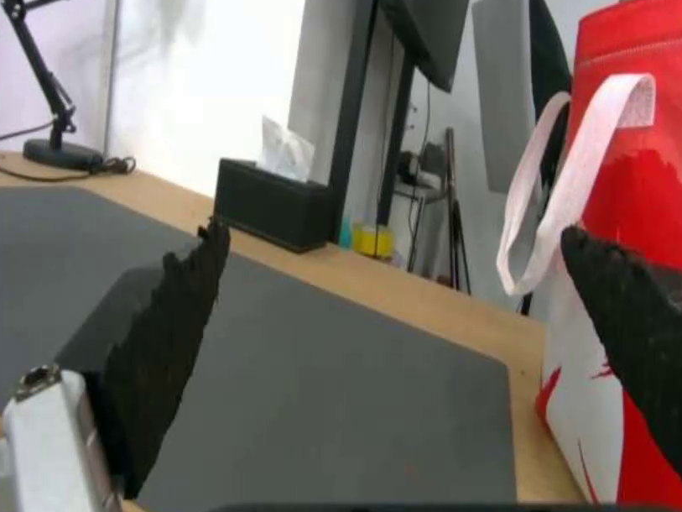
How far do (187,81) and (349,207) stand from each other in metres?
0.492

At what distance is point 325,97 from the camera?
1052mm

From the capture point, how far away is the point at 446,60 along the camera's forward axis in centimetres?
135.9

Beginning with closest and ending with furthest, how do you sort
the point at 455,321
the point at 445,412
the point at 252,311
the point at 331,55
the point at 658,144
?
the point at 658,144
the point at 445,412
the point at 252,311
the point at 455,321
the point at 331,55

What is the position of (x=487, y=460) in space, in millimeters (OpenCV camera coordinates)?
(131, 136, 357)

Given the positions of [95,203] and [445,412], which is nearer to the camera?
[445,412]

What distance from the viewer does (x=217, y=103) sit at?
991 millimetres

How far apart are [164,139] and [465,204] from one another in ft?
7.626

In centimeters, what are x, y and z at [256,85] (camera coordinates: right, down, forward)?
(-19.5, -29.6, 94.7)

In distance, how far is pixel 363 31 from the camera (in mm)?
974

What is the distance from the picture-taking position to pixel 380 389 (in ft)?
1.399

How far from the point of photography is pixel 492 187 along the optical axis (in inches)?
80.54

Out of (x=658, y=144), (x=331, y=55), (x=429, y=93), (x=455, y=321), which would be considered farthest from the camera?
(x=429, y=93)

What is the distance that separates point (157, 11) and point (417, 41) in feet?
2.175

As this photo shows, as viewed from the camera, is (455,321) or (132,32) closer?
(455,321)

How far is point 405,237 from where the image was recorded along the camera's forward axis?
83.36 inches

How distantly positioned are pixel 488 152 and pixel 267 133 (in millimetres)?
1489

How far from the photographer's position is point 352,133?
1.022m

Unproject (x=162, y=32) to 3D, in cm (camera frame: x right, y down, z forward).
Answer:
(-44.8, -42.3, 103.8)

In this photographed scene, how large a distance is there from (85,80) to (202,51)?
0.349 meters

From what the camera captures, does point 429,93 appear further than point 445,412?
Yes

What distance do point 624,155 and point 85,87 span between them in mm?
1240

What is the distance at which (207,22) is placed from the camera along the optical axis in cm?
98.3
